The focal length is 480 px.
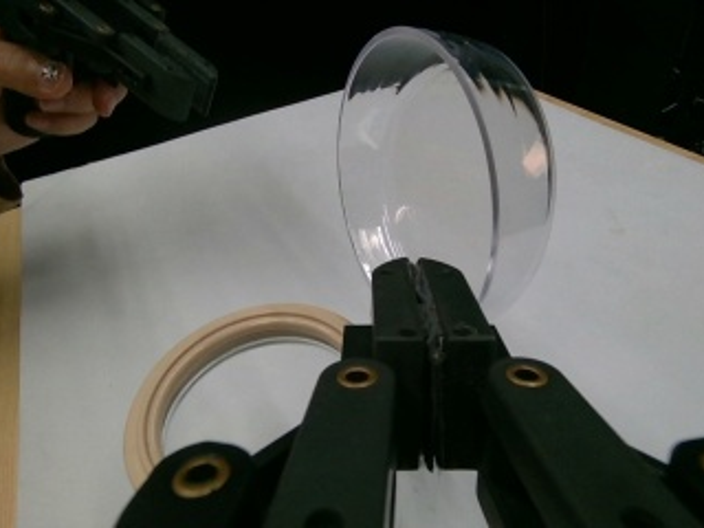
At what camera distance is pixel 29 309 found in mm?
327

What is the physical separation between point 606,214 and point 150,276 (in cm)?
32.8

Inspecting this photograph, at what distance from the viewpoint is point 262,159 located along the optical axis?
0.452 m

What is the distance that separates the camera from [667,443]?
0.210m

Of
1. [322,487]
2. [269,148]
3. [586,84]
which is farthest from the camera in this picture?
[586,84]

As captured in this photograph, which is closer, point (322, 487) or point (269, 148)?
point (322, 487)

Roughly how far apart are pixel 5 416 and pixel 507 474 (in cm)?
29.3

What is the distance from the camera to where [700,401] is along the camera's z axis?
0.730ft

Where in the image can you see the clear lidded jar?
(421, 174)

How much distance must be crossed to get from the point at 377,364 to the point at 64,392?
0.263m

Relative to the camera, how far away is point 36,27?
0.227 m

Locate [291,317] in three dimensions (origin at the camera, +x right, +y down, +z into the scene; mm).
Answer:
(-21, 19, 171)

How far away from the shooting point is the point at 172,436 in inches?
9.56

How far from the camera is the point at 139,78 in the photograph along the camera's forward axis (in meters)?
0.217

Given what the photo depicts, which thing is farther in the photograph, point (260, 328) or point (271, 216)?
point (271, 216)

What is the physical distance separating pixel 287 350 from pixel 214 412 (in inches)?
1.99

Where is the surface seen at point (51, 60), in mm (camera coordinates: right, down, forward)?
(-144, -98, 235)

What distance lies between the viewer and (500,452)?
6.7cm
